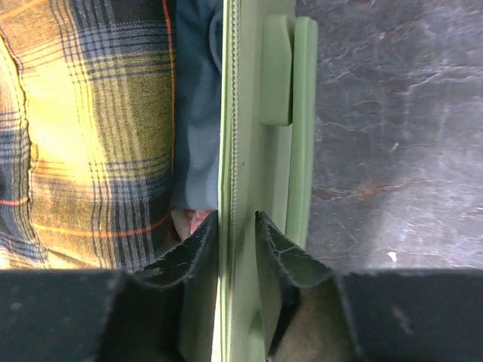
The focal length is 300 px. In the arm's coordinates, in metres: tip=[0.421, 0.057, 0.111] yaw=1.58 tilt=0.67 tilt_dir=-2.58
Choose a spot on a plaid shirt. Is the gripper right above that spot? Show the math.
Plaid shirt: pixel (87, 64)
Where the gripper would land: (285, 165)
Error right in the image ≈ -0.054 m
Error up in the image ≈ 0.071 m
Image right, in the arm's axes = (cos(yaw), sin(yaw)) = (cos(1.58), sin(1.58)) = (-0.009, 1.000)
Image up, in the arm's axes = (-sin(yaw), cos(yaw)) = (-1.000, -0.009)
Move = error right · image right + error up · image up = -0.054 · (-0.009, 1.000) + 0.071 · (-1.000, -0.009) = (-0.071, -0.055) m
Goal = tip + move = (0.421, 0.057) + (-0.071, -0.055) = (0.350, 0.002) m
Distance to move = √((-0.071)² + (-0.055)²) = 0.090 m
Lined up (within 0.02 m)? 0.090 ≥ 0.02, so no
